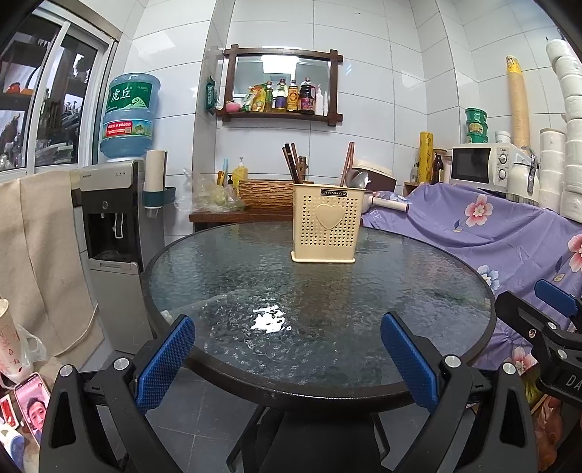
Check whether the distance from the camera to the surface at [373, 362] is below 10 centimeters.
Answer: No.
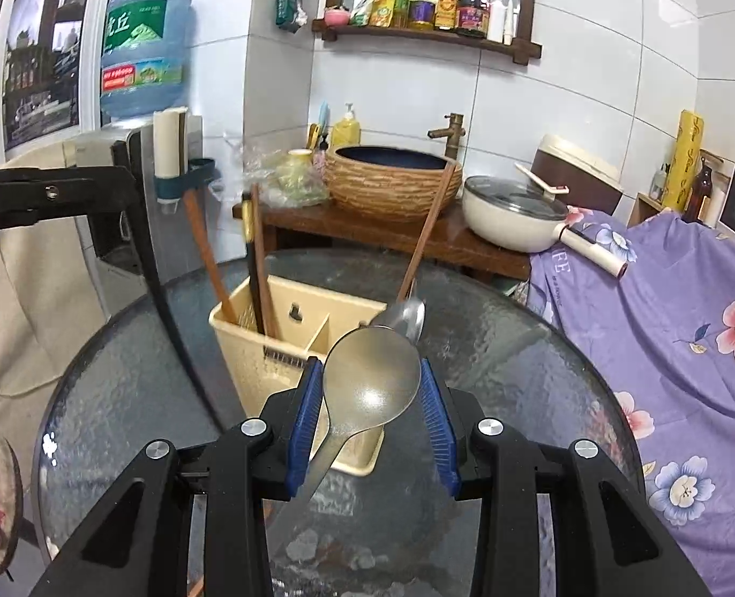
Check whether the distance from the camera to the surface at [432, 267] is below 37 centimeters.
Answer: No.
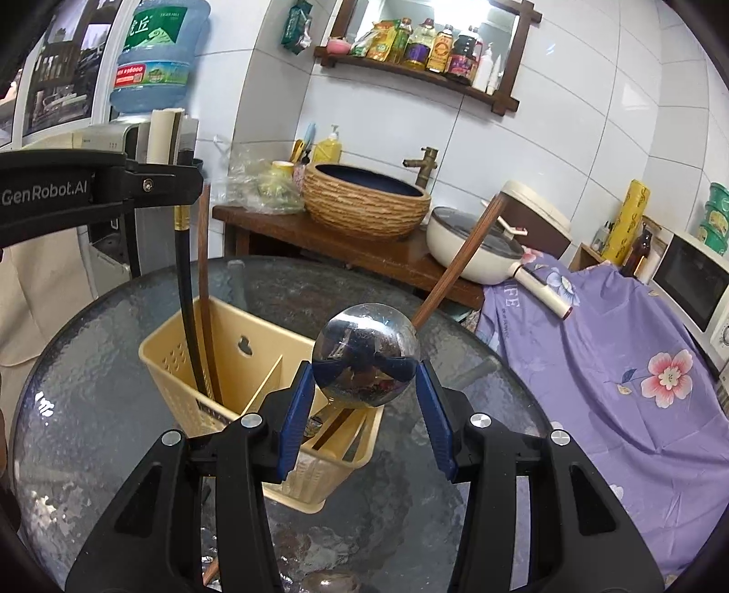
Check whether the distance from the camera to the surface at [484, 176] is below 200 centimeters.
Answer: Yes.
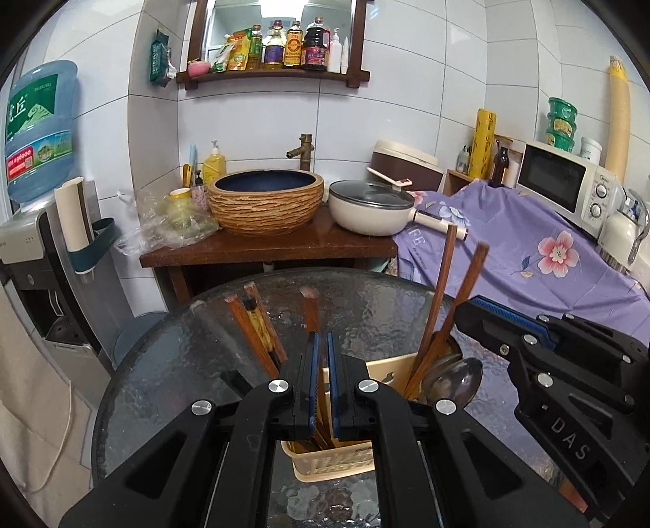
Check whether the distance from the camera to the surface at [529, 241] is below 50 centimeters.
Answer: No.
